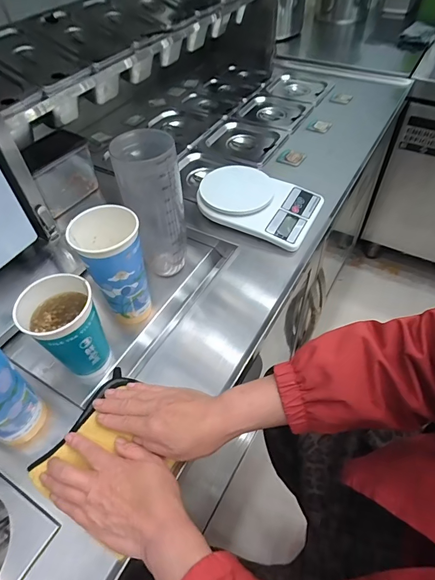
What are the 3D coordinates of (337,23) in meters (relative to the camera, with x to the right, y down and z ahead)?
(0.410, -0.908, 1.226)

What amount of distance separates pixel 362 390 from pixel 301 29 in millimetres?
1233

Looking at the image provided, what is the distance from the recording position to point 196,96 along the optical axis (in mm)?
947

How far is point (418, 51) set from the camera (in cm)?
108.7

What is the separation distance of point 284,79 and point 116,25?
491mm

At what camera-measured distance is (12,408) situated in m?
0.377

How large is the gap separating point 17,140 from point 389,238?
1.195 meters

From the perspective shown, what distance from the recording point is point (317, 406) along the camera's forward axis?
354 millimetres

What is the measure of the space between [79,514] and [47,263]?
0.429 metres

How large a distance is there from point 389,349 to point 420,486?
126mm

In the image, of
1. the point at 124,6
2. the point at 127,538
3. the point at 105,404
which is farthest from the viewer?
the point at 124,6

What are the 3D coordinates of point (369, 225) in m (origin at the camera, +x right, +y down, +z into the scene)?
(0.555, -0.236, 1.311)

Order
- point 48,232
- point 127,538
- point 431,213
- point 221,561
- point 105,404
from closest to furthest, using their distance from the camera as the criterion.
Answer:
point 221,561
point 127,538
point 105,404
point 48,232
point 431,213

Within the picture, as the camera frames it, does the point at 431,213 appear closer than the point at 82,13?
No

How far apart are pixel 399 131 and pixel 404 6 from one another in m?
0.481

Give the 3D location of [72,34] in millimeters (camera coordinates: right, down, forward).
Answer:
(-257, -453, 641)

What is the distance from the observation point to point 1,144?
0.507 m

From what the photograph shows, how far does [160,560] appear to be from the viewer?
1.019 feet

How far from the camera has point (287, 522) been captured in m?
0.977

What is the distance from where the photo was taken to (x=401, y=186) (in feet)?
3.820

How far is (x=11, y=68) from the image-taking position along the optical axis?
0.563 m

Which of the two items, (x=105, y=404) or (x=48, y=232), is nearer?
(x=105, y=404)

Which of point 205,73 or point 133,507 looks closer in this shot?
point 133,507
